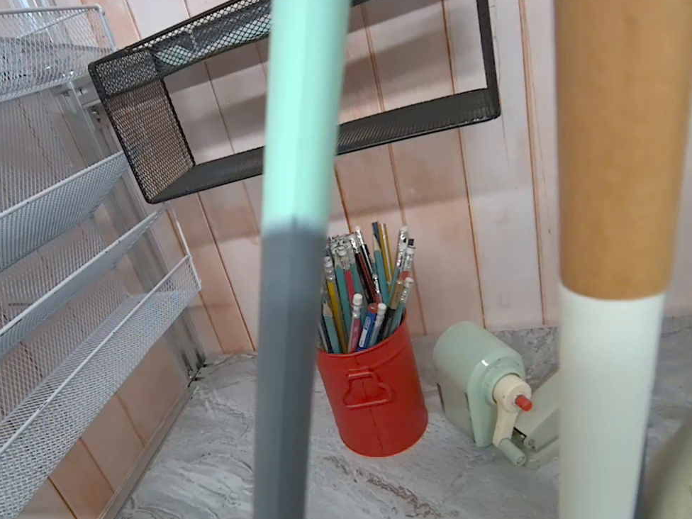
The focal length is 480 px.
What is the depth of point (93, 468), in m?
0.550
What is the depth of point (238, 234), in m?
0.614
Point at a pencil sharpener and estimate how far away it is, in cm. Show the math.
Location: (493, 405)
Edges: (464, 433), (523, 365)
Apparent span = √((523 - 464)² + (433 - 365)²) = 90 px
Actual span ≈ 7.5 cm
Depth = focal length · actual span / apparent span = 480 · 7.5 / 90 = 40.0 cm
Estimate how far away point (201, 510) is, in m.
0.458
